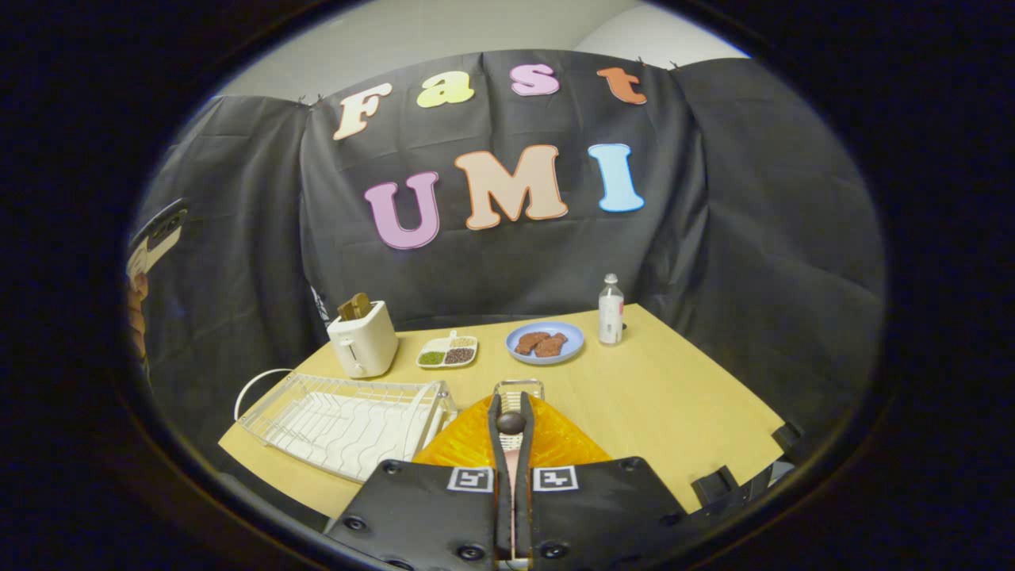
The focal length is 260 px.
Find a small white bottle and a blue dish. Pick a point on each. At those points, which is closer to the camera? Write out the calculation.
Small white bottle: pixel (611, 298), depth ≈ 59.5 cm
Blue dish: pixel (555, 327), depth ≈ 71.7 cm
Compare the depths: 59.5 < 71.7
Closer: small white bottle
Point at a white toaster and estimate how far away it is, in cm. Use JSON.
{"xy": [365, 339], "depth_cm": 54.4}
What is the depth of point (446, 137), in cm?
73.5
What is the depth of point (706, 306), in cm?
85.1
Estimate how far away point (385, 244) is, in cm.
86.7
